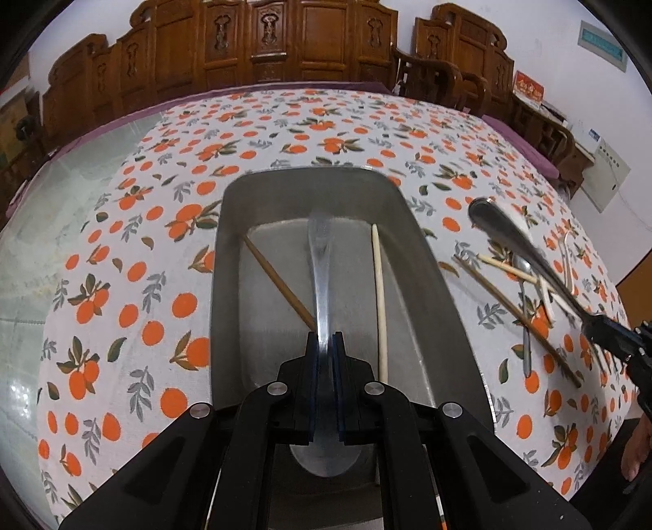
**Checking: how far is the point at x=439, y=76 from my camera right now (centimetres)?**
Approximately 56.2 centimetres.

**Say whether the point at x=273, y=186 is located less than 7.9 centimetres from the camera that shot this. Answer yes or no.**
no

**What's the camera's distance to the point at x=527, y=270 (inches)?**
It's about 7.8 inches away.

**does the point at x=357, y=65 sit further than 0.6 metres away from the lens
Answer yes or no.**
yes

